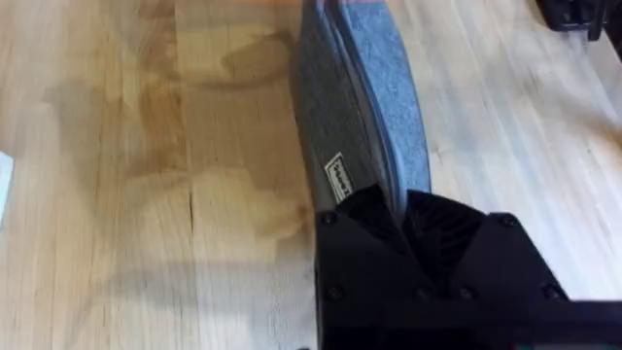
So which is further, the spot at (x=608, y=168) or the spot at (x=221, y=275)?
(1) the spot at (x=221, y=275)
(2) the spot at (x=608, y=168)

2

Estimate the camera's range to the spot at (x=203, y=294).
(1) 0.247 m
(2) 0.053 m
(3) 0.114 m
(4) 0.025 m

1

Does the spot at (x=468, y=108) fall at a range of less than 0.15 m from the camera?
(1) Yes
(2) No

2

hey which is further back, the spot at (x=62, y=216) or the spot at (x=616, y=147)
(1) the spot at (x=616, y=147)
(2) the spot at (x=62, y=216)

1

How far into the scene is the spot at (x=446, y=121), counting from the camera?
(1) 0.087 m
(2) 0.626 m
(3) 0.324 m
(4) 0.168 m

3

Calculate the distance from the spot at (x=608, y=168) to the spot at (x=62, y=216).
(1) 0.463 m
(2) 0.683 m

1

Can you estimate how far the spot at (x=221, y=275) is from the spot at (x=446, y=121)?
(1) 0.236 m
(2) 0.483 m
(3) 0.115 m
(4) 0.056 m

1

